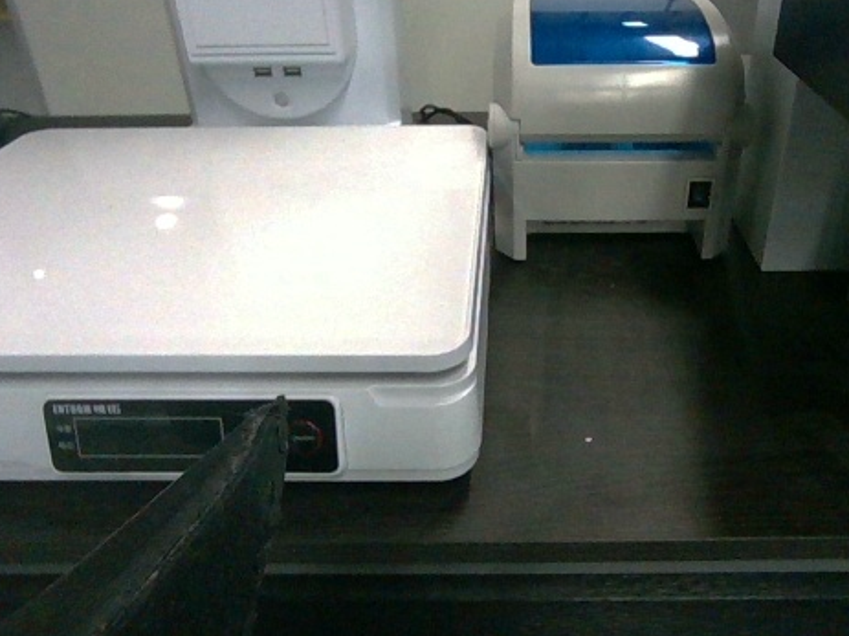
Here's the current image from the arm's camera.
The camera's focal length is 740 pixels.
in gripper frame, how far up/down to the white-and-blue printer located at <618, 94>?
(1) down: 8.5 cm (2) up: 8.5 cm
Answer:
(1) down: 8.5 cm
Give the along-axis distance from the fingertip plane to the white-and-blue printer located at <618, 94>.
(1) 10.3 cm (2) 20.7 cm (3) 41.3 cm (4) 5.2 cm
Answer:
(3) 41.3 cm
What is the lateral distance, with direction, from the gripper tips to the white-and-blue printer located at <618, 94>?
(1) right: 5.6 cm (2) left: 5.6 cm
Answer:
(1) right: 5.6 cm
